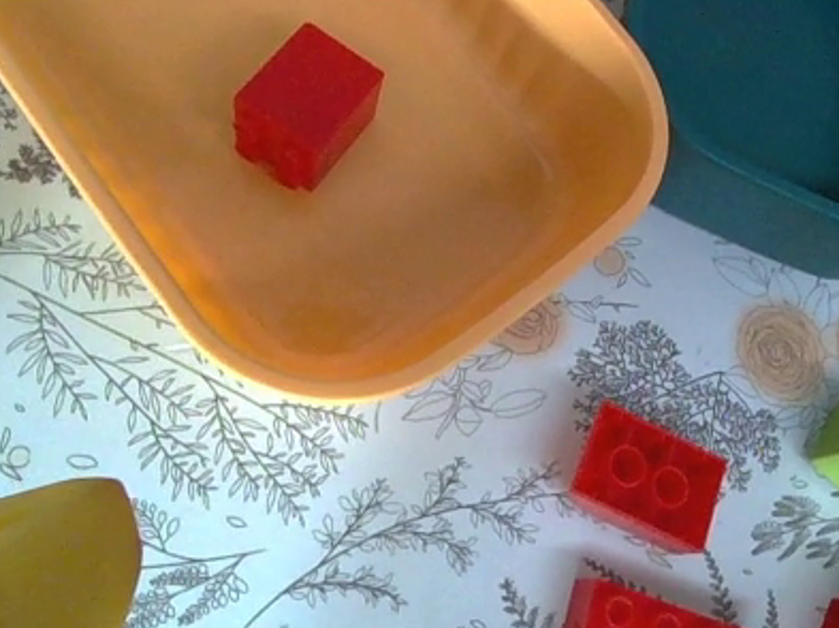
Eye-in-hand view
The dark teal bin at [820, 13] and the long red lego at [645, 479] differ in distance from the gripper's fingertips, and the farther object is the dark teal bin.
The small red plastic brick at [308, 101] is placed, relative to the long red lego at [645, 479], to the left in this shot.
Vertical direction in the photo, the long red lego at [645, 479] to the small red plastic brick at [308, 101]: up.
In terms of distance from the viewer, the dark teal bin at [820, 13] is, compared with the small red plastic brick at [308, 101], farther.
